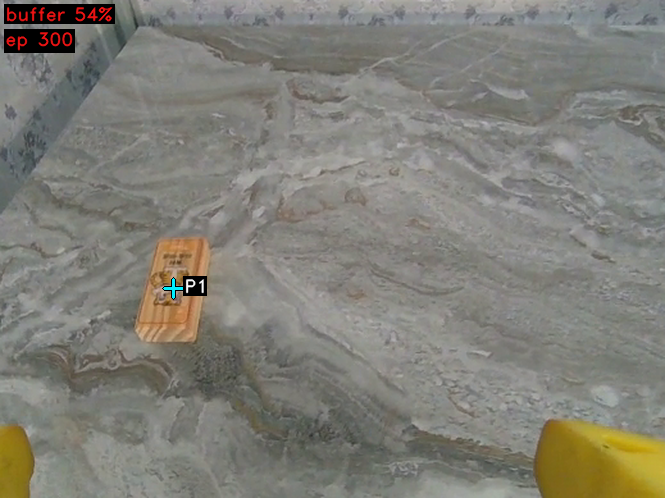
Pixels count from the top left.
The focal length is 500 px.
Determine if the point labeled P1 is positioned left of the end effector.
yes

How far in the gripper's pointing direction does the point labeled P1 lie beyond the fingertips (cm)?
About 17 cm along the axis.

